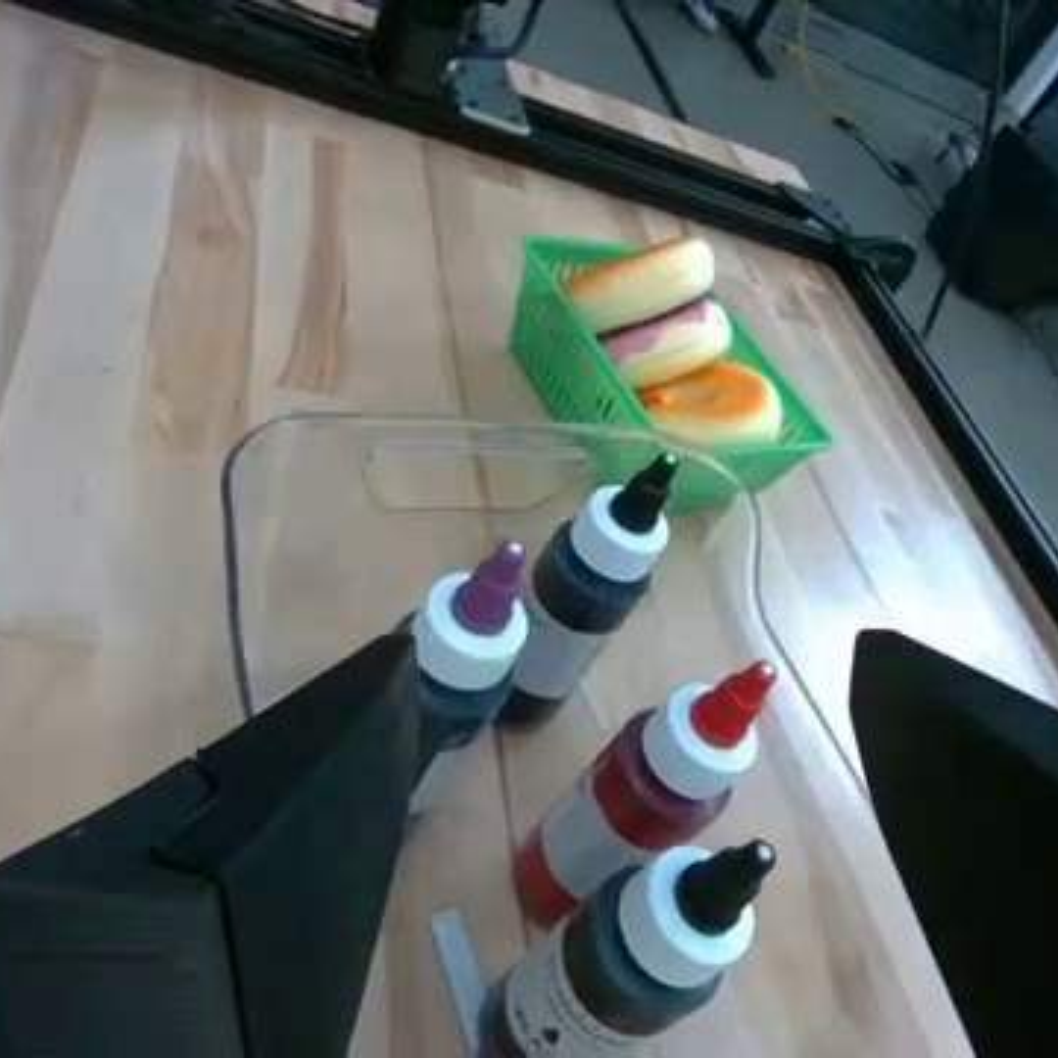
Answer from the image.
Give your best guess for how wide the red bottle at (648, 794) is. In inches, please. roughly 1.3 inches
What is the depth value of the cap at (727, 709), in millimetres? About 240 millimetres.
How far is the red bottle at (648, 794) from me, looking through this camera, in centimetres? I'd estimate 24.9 centimetres.
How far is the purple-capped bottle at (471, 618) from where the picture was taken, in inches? About 9.2 inches.
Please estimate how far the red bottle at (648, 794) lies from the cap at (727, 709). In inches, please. Around 1.3 inches, point to point.
